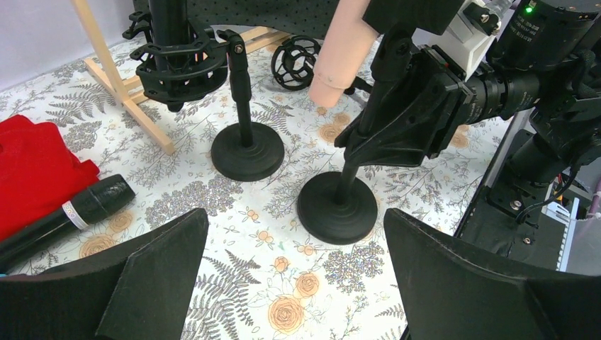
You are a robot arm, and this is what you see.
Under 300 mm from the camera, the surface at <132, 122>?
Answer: Nope
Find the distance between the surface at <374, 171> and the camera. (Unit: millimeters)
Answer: About 470 mm
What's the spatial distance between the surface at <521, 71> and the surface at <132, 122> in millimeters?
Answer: About 520 mm
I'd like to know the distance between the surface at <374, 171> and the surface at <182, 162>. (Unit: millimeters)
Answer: About 289 mm
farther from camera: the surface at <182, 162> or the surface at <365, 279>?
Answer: The surface at <182, 162>
